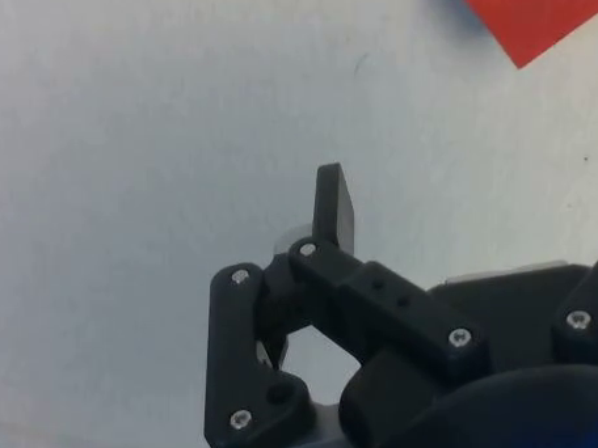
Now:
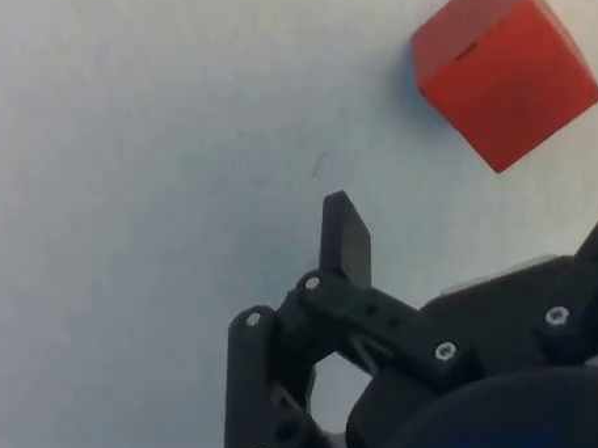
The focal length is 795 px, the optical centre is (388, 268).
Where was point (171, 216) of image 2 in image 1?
[227, 103]
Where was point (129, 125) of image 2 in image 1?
[198, 16]
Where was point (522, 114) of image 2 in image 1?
[544, 14]
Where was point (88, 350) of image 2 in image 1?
[145, 225]
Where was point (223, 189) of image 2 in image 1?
[275, 80]
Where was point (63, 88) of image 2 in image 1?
out of view
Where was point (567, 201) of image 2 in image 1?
[575, 105]
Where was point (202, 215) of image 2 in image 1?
[255, 103]
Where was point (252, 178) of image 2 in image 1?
[301, 71]
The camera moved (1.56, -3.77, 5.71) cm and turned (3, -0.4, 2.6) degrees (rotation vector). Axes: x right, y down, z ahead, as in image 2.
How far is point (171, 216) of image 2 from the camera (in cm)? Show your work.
Same point in image 1: (227, 103)
Lens distortion: small
Without the rotation = (227, 103) rotated by (-3, 0.4, -2.6) degrees = (228, 153)
Parallax in y = 153 - 216 = -63 px
Pixels from centre = 153 - 268 = -115 px
Depth = (focal length * move down - pixels from centre * move ahead) / parallax = (795 * (-3.77) - (-115) * 5.71) / (-63) = (-2997.15 - (-656.65)) / (-63) = -2340.5 / (-63) = 37.2 cm
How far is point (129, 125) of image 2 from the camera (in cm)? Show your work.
Same point in image 1: (198, 16)
Lens distortion: small
Without the rotation = (198, 16) rotated by (-3, 0.4, -2.6) degrees = (196, 70)
Parallax in x = 196 - 129 = 67 px
Pixels from centre = 196 - 388 = -192 px
Depth = (focal length * move right - pixels from centre * move ahead) / parallax = (795 * 1.56 - (-192) * 5.71) / 67 = (1240.2 - (-1096.32)) / 67 = 2336.52 / 67 = 34.9 cm
